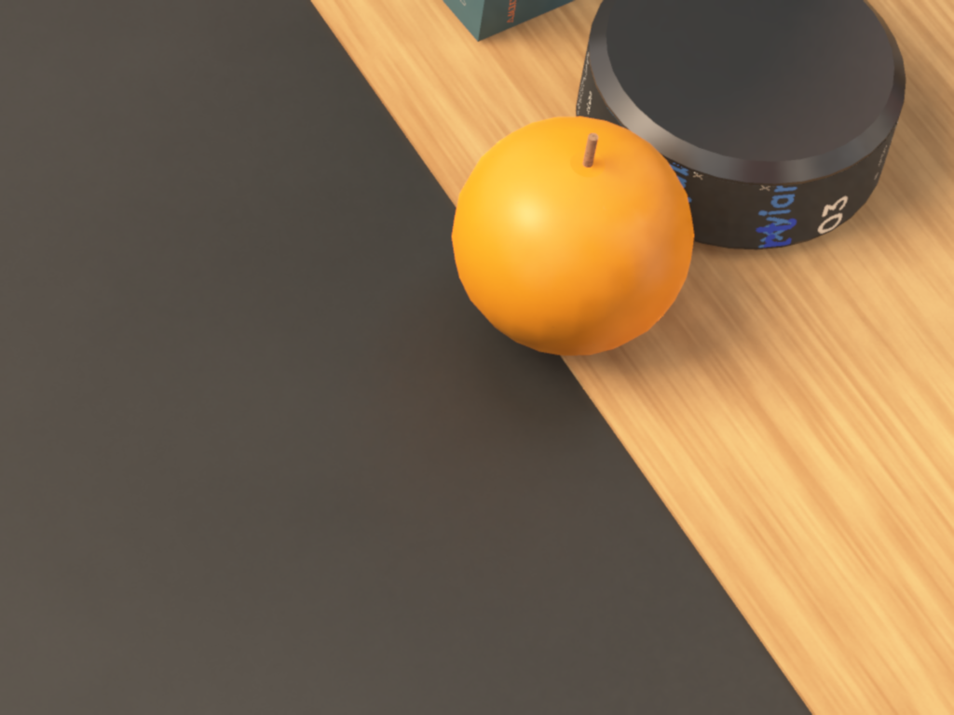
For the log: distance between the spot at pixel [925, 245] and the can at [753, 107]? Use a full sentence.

Going straight from the spot at pixel [925, 245] to the can at [753, 107] covers 6.4 centimetres.

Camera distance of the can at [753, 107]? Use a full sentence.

The estimated depth of the can at [753, 107] from the camera is 84.5 centimetres.

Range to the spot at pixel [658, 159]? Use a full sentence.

From the lens, the spot at pixel [658, 159] is about 81.1 centimetres away.

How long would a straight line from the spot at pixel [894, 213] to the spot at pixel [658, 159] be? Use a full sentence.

Between the spot at pixel [894, 213] and the spot at pixel [658, 159], the distance is 9.3 centimetres.

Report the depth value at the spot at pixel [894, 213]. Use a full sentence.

Along the camera's viewing axis, the spot at pixel [894, 213] is 87.5 centimetres out.

